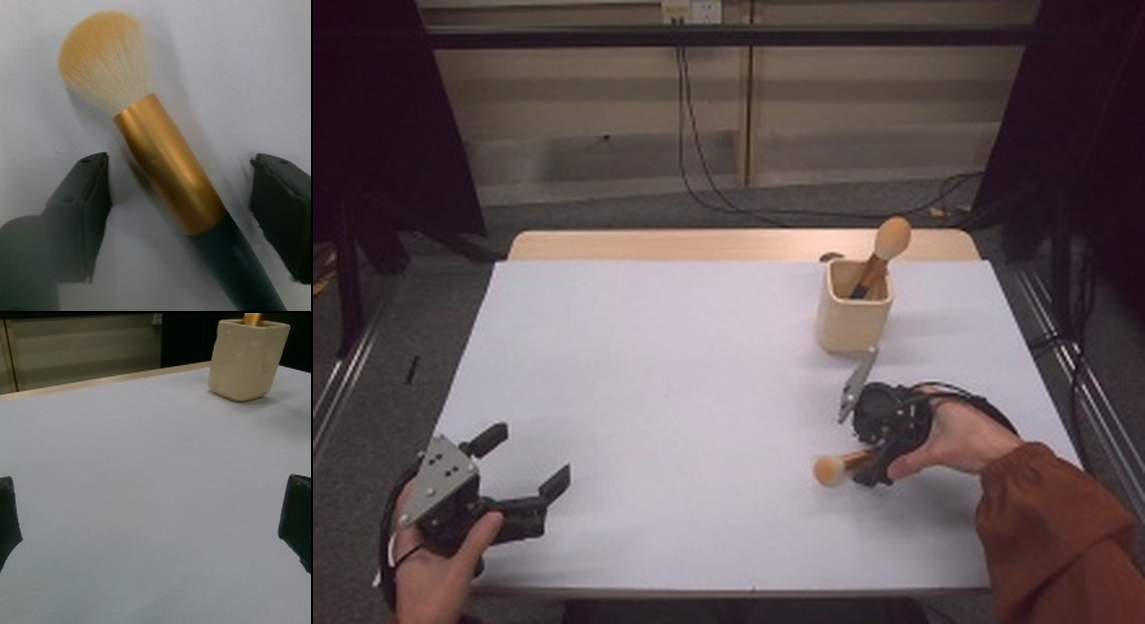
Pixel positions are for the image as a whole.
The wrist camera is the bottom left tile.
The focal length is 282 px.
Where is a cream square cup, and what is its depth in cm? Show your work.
Position in the image: (246, 357)
Endpoints: (213, 346), (277, 366)
Size in the image = √((277 - 213)² + (366 - 346)²) = 67 px
Real size ≈ 10.1 cm
Depth = focal length × real size / size in the image = 282 × 10.1 / 67 = 42.5 cm
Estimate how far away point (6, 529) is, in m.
0.085
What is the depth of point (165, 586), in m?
0.176
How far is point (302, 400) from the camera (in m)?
0.459
